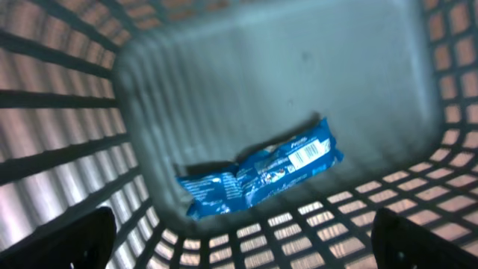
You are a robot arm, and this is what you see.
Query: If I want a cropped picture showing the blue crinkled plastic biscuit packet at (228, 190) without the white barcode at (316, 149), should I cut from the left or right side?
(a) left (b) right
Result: b
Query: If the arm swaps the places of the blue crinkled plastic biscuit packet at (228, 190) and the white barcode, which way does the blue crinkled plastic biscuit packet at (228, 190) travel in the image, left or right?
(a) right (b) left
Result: a
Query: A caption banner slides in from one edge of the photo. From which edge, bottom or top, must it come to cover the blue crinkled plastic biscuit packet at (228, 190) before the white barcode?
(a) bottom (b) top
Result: a
